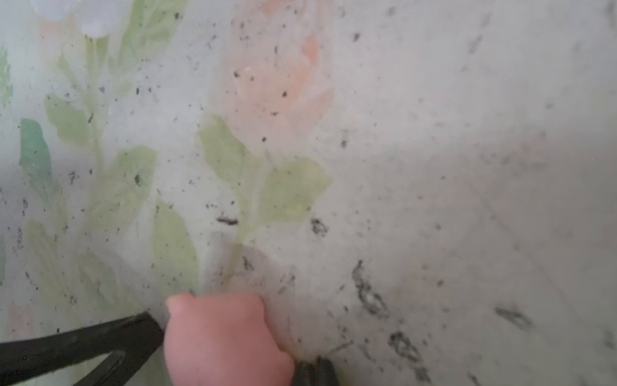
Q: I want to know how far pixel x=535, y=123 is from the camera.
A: 6.9 cm
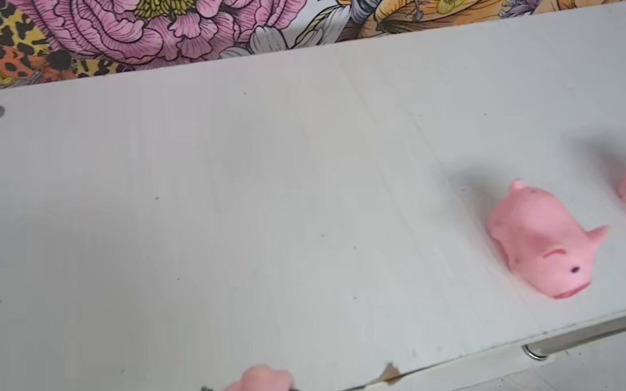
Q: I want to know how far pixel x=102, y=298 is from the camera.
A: 15.7 cm
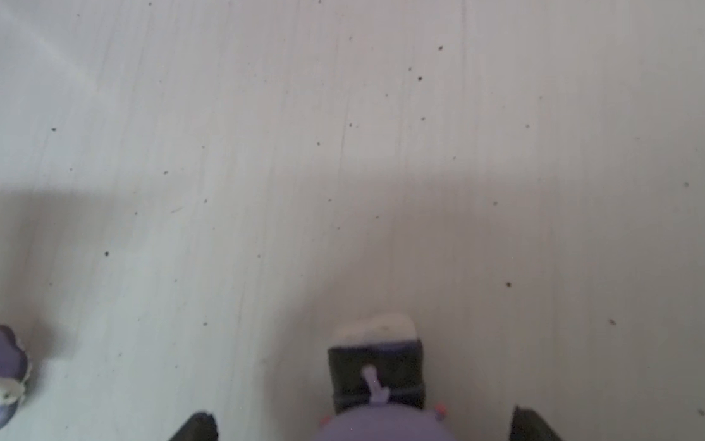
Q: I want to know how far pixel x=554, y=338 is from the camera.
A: 10.6 cm
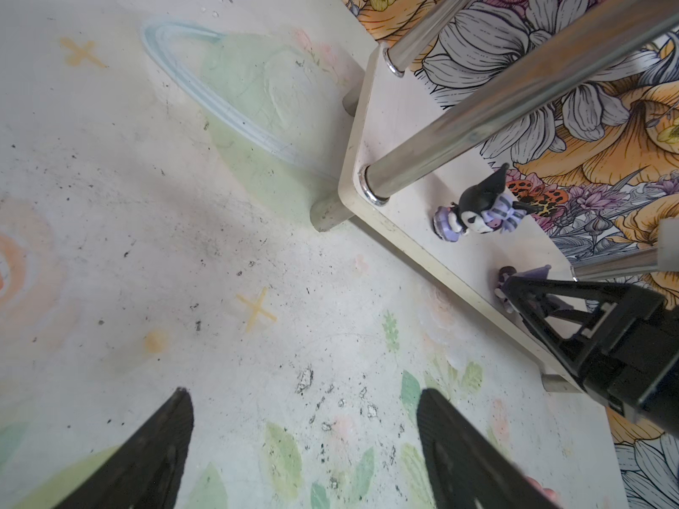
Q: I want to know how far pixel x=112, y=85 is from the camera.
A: 16.4 cm
